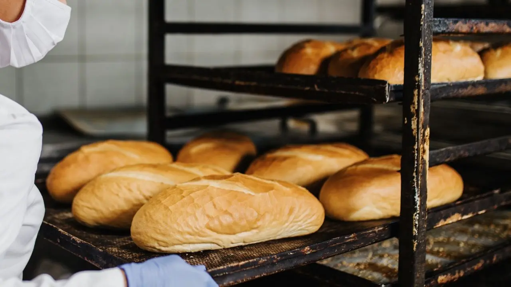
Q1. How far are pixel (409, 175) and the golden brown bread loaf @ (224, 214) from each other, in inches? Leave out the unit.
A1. 11.7

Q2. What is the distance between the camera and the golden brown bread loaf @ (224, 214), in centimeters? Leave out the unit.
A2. 136.1

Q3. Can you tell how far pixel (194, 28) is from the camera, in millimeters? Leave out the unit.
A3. 1849

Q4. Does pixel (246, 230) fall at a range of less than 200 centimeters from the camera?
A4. yes

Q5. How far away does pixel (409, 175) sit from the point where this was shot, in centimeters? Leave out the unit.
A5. 141.3

